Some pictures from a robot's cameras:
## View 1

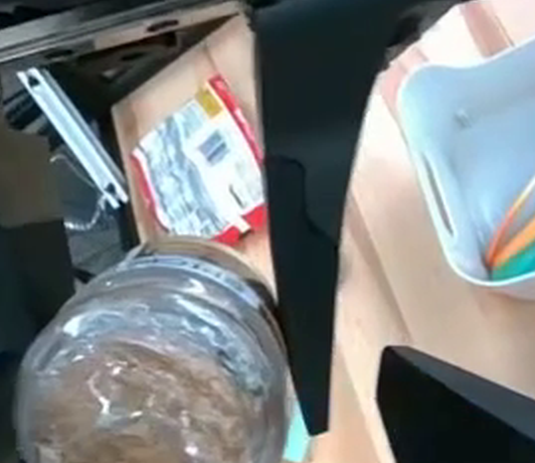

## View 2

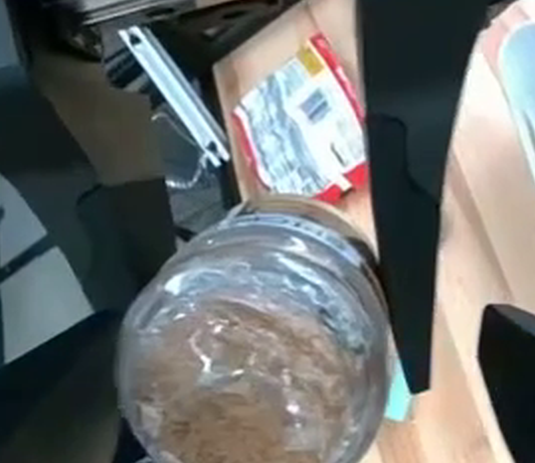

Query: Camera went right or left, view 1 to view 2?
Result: left
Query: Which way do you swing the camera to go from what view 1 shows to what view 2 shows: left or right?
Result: left
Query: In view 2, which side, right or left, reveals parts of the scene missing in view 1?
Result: left
